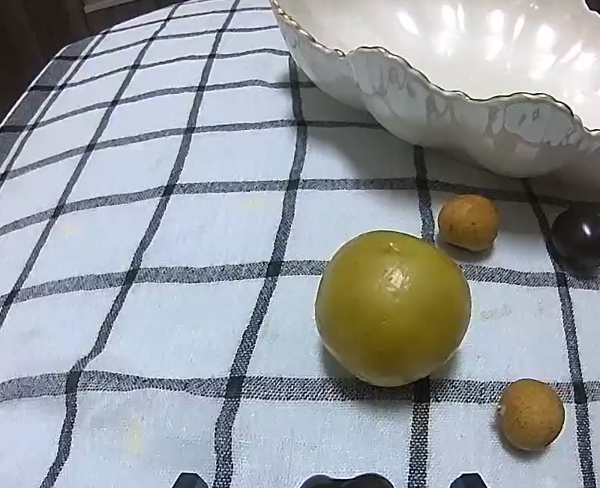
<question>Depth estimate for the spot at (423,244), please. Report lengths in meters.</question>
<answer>0.134 meters</answer>
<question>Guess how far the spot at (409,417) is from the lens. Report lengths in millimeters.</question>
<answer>137 millimeters</answer>
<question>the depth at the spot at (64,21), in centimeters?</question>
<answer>75.7 centimeters</answer>
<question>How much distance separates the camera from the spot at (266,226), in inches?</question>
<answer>7.9 inches</answer>
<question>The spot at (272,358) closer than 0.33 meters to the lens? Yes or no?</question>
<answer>yes</answer>
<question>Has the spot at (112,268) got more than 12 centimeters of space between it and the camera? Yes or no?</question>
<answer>yes</answer>
